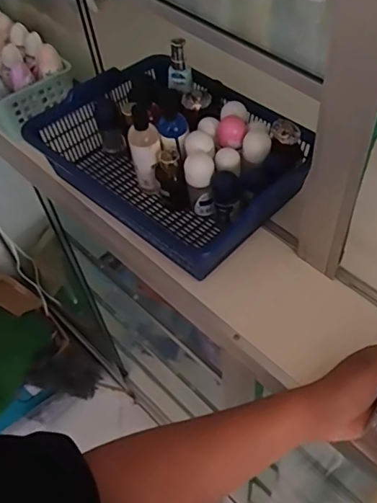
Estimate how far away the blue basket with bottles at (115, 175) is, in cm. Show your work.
Edge pixels: (81, 82), (268, 220)
Actual size ~ 32.4 cm
Size in the image = sqrt((268 - 81)**2 + (220 - 82)**2) = 232 px
Focal length ~ 480 px
Depth = focal length * actual size / size in the image = 480 * 32.4 / 232 = 67.0 cm
